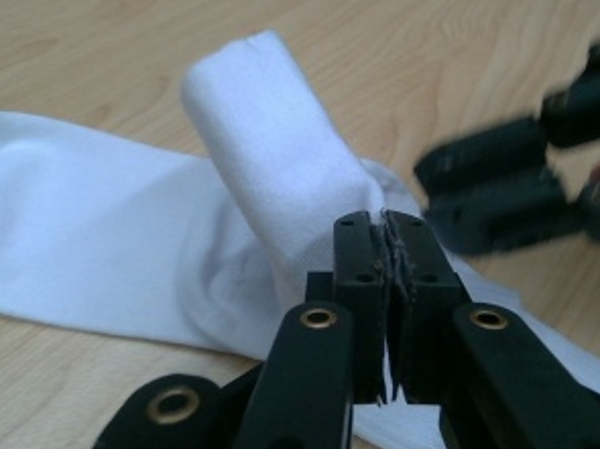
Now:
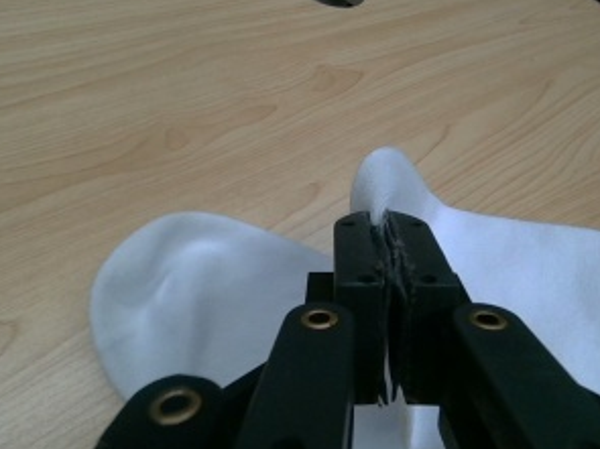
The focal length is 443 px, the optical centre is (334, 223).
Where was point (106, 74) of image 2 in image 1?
out of view
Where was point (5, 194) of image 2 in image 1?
out of view
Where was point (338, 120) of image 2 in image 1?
[131, 43]
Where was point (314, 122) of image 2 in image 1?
[103, 49]
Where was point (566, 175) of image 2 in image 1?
[381, 57]
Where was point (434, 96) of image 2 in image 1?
[240, 6]
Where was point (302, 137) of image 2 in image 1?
[89, 64]
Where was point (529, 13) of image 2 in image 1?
out of view
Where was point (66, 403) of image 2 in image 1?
out of view
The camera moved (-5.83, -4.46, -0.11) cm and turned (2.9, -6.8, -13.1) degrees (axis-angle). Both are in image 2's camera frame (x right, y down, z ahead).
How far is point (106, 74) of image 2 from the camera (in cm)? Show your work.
In image 1: out of view, so can't triangulate
Depth ≈ 23.5 cm
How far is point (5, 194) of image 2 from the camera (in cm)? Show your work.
In image 1: out of view, so can't triangulate
Depth ≈ 18.3 cm
